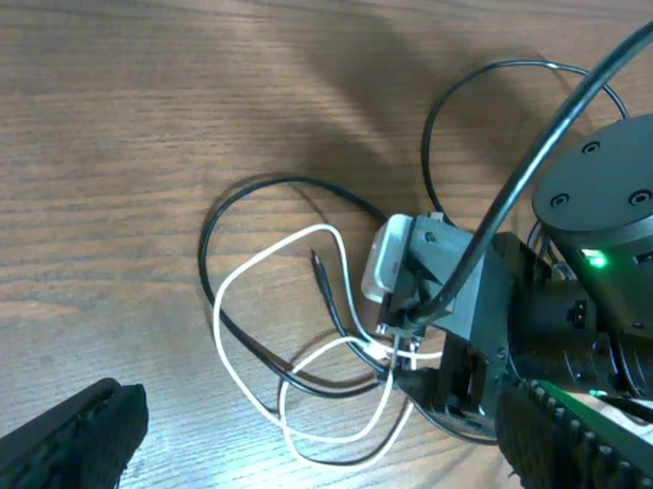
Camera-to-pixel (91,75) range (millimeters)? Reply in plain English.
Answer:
307mm.
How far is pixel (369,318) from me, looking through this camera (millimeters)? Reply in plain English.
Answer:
About 372mm.
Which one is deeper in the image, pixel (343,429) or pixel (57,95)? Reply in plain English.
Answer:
It would be pixel (343,429).
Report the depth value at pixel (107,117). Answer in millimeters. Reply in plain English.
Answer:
310mm, roughly.
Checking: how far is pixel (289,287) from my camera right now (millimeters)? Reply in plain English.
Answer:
Pixel (289,287) sits about 349mm away.
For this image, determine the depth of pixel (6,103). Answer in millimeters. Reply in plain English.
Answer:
It's about 288mm away.
